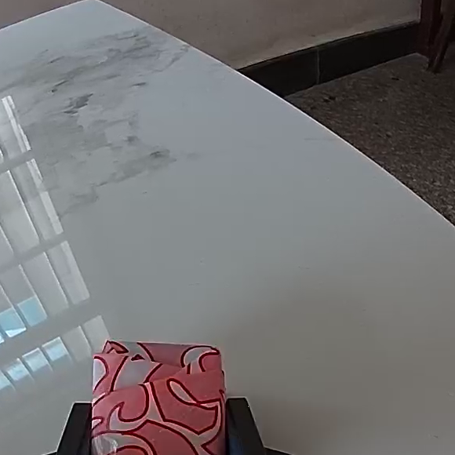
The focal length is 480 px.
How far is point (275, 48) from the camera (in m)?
1.29
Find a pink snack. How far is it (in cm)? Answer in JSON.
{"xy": [159, 427], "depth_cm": 9.9}
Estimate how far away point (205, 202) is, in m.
0.19
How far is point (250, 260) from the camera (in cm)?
16.6
